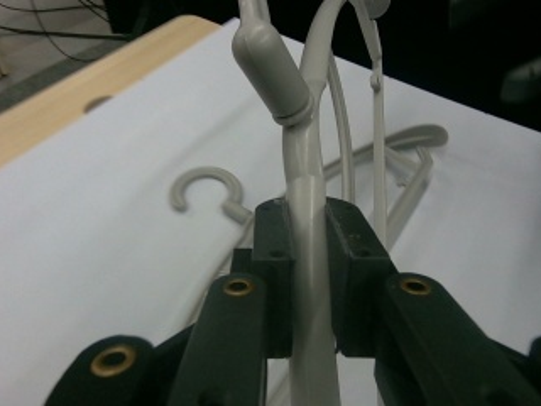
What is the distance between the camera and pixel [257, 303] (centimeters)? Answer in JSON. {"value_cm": 6.7}
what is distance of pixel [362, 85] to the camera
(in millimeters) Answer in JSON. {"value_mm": 466}
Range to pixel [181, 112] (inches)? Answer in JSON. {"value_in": 16.0}
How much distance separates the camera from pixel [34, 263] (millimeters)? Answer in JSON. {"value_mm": 284}
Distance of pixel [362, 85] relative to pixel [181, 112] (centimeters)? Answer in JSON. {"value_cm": 22.9}
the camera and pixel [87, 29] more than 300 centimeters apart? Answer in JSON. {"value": false}
